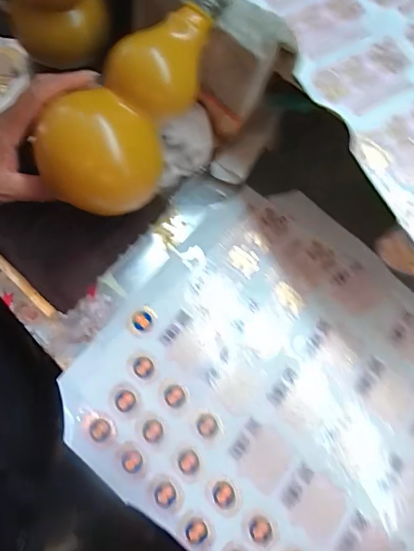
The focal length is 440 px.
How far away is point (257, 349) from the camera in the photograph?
1.341 ft

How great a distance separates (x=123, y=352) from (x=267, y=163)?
0.810 feet

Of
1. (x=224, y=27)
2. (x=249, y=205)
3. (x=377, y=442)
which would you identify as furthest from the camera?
(x=249, y=205)

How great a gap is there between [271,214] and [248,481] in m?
0.233

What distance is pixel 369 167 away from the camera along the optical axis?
1.027 feet

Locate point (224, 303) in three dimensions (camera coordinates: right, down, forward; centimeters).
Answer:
(1.2, 2.3, 41.2)

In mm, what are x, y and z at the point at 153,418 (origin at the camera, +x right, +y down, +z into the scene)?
(-47, 115, 375)

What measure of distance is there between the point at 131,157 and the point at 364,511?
0.325 metres

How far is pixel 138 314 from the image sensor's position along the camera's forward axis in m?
0.392

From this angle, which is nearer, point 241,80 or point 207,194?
point 241,80

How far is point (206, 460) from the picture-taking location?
37.5 centimetres

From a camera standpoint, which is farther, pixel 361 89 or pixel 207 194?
pixel 207 194

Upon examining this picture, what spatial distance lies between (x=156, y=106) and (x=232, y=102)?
0.067m

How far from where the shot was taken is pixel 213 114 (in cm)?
36.3

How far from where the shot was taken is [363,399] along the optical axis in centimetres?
40.7

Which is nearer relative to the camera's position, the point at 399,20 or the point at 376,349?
the point at 399,20

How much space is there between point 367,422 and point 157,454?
6.86 inches

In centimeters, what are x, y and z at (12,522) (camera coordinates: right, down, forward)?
(-16.0, 19.7, 35.8)

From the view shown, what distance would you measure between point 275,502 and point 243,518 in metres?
0.028

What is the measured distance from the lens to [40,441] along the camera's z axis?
39.0 centimetres

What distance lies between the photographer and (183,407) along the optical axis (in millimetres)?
381

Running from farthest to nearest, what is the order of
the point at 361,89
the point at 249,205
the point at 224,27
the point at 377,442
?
1. the point at 249,205
2. the point at 377,442
3. the point at 361,89
4. the point at 224,27

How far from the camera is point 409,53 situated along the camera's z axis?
0.335 m
